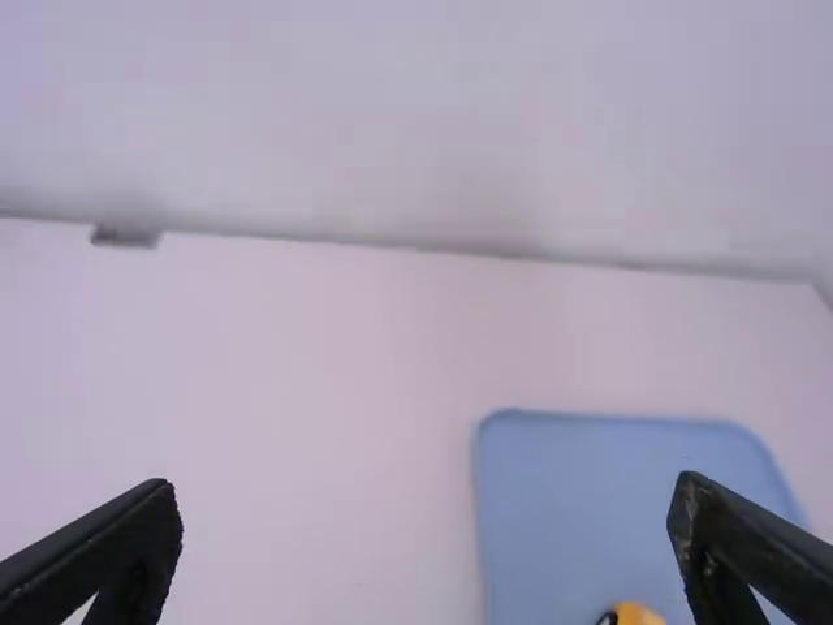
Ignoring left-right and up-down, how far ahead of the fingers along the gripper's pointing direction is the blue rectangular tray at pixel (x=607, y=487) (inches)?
10 in
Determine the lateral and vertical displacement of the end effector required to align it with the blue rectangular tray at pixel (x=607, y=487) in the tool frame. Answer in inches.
6 in right; 9 in down
